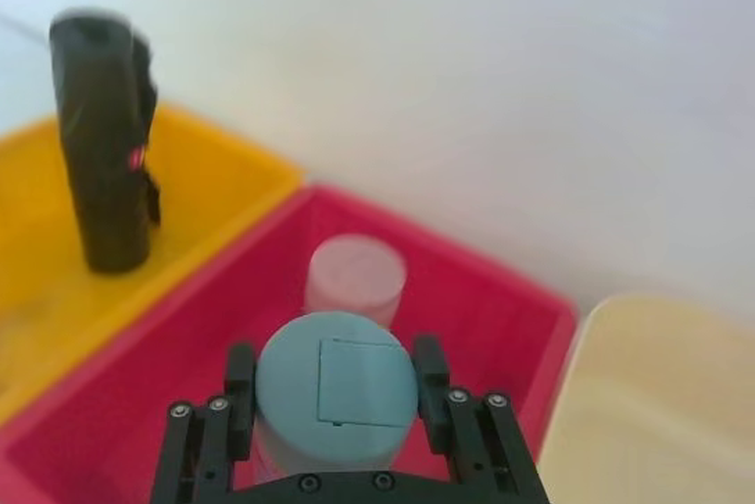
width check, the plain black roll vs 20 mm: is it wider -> yes
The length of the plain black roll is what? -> approximately 158 mm
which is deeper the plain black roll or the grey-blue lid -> the plain black roll
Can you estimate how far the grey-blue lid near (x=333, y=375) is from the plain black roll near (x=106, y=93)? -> approximately 195 mm
